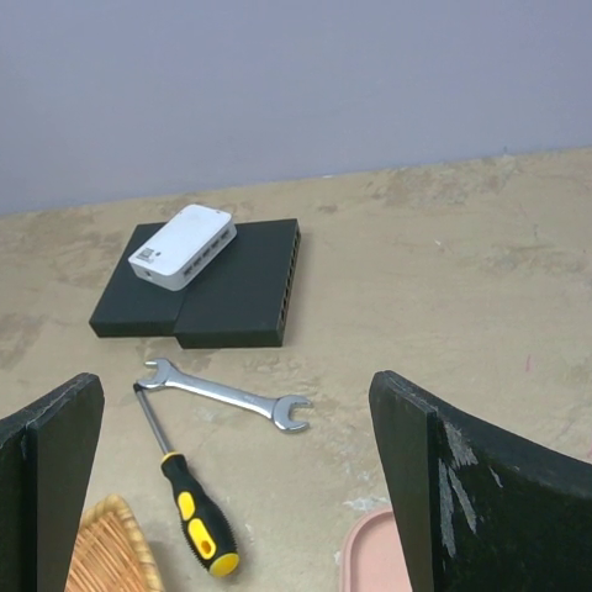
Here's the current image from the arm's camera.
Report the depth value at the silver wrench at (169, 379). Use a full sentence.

The camera is separated from the silver wrench by 48.9 cm.

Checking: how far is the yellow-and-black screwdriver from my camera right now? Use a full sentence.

Measured from the camera, the yellow-and-black screwdriver is 35.7 cm away.

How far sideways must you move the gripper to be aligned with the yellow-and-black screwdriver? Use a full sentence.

The arm's lateral step to align the jaws with the yellow-and-black screwdriver is 2.3 cm to the left.

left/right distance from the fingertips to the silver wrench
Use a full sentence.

Measured left/right from the fingertips, the silver wrench sits 6.5 cm to the left.

